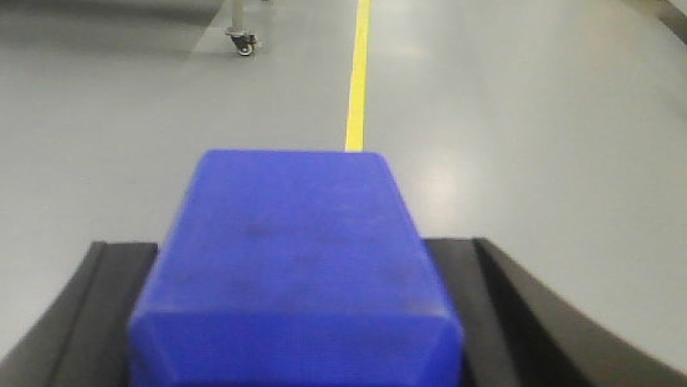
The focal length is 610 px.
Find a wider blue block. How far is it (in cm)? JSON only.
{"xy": [293, 309], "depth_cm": 7.6}
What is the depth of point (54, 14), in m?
2.851
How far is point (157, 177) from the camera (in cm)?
180.8
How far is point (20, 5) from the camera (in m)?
2.934
